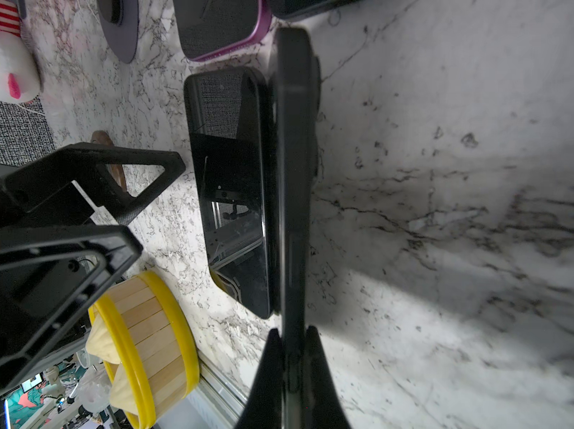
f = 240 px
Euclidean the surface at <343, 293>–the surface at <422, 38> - 4 inches
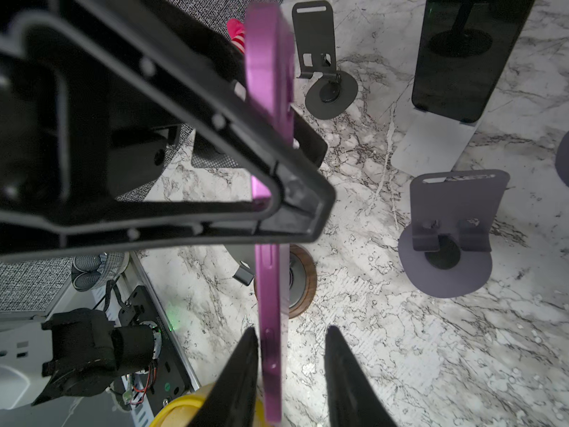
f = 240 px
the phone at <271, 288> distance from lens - 3 inches
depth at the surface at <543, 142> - 10 inches
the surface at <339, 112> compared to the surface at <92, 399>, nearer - the surface at <339, 112>
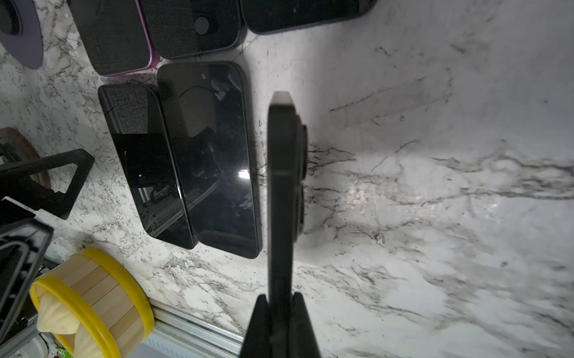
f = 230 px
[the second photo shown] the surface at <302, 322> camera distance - 12 inches
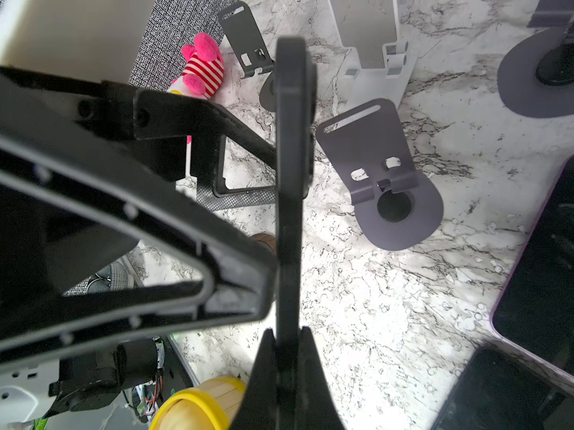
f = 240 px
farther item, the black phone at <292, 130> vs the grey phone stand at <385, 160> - the grey phone stand
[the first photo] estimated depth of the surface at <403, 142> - 3 inches
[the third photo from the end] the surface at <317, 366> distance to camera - 11 inches
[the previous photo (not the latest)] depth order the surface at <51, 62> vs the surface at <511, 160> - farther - the surface at <51, 62>
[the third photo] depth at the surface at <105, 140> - 9 inches
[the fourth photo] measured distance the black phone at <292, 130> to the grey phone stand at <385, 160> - 6 inches
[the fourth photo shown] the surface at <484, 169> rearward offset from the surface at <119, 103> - 5 inches
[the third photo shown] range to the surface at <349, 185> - 6 inches
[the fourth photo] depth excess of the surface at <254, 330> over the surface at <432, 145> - 3 inches
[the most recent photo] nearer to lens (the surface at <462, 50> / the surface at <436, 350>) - the surface at <436, 350>
